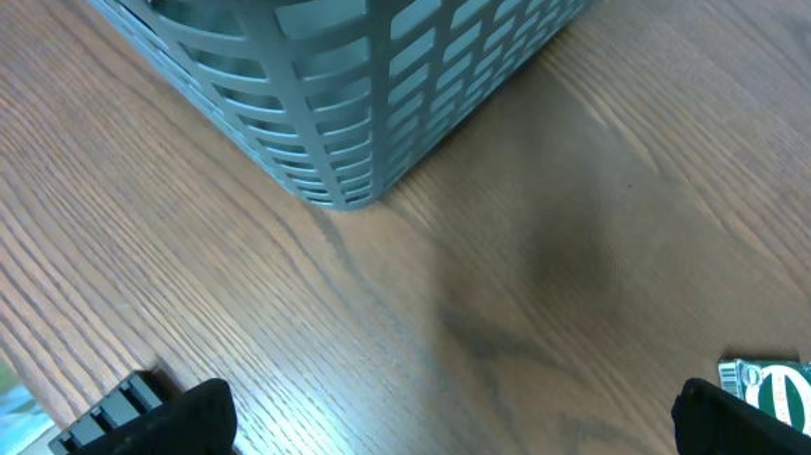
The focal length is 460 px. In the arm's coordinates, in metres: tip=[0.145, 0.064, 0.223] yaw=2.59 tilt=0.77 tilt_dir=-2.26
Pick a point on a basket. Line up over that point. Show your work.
Basket: pixel (334, 79)
Spot straight below the gripper: (404, 396)
Error right in the image ≈ -0.037 m
Error up in the image ≈ 0.108 m
Image right, in the arm's axes = (cos(yaw), sin(yaw)) = (cos(2.59), sin(2.59)) = (-0.852, 0.524)
Image up, in the arm's axes = (-sin(yaw), cos(yaw)) = (-0.524, -0.852)
Move = error right × image right + error up × image up = -0.037 × (-0.852, 0.524) + 0.108 × (-0.524, -0.852) = (-0.025, -0.111) m
New position = tip + move = (0.145, 0.064) + (-0.025, -0.111) = (0.120, -0.047) m
Distance to move = √((-0.025)² + (-0.111)²) = 0.114 m
Lined up before the move (within 0.02 m)? 0.114 ≥ 0.02, so no
